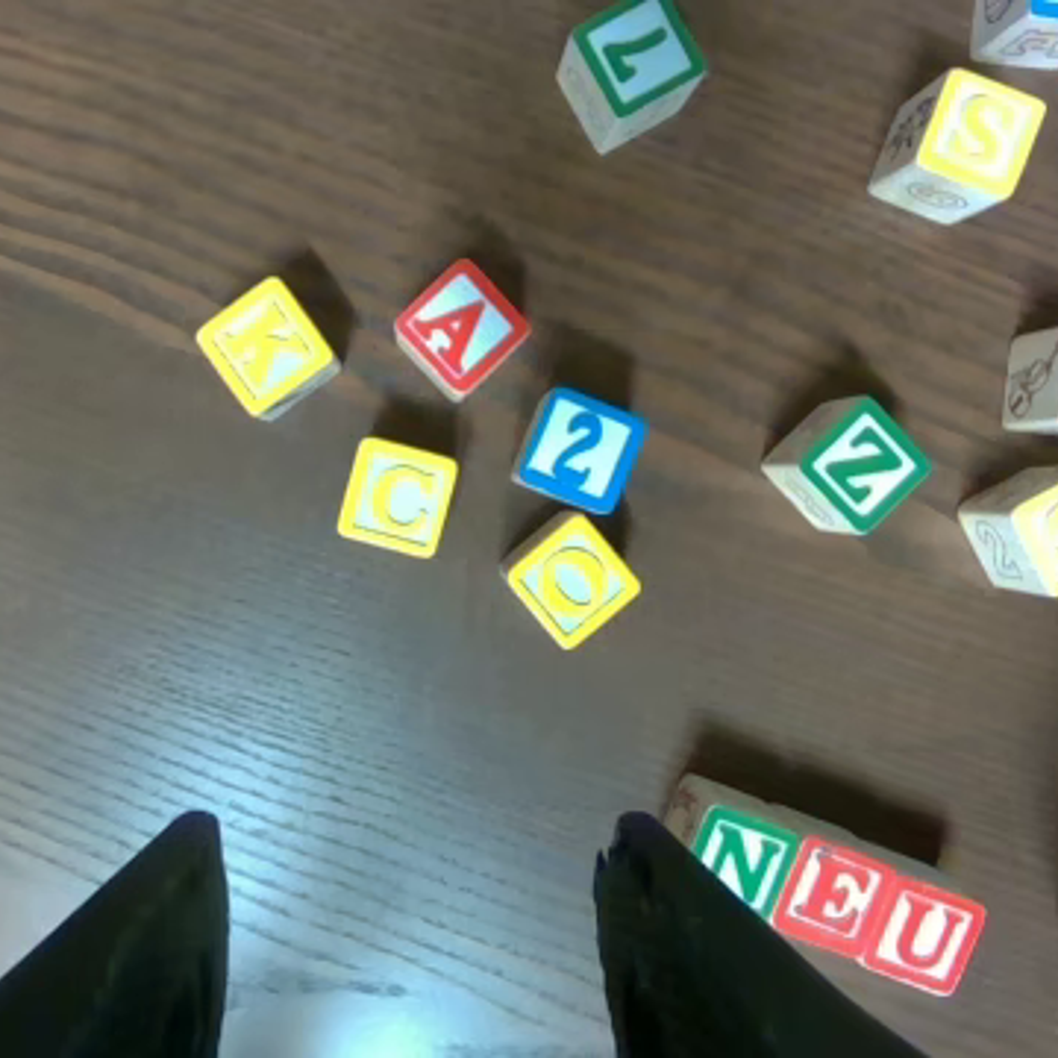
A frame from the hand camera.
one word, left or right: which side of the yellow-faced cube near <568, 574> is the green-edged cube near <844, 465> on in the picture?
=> Right.
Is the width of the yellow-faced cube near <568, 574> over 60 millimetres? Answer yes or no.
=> No.
